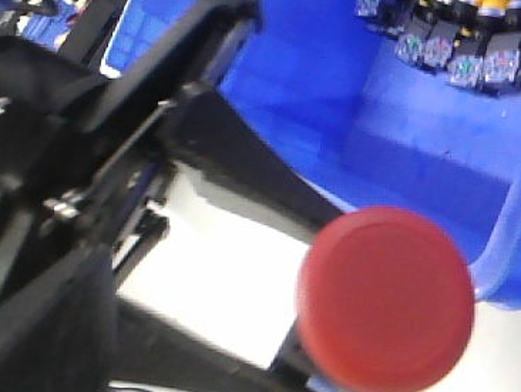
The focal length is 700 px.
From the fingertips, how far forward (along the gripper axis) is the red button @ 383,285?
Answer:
about 2.4 centimeters
